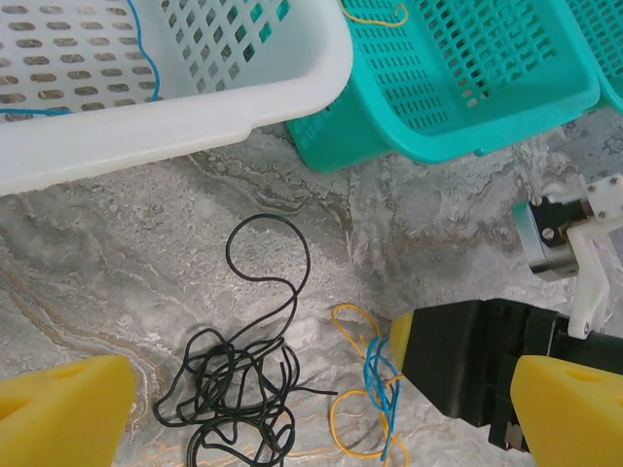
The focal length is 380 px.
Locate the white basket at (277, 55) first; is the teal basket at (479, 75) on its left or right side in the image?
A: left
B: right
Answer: B
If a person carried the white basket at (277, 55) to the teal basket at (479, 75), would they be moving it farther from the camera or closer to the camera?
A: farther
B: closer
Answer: A
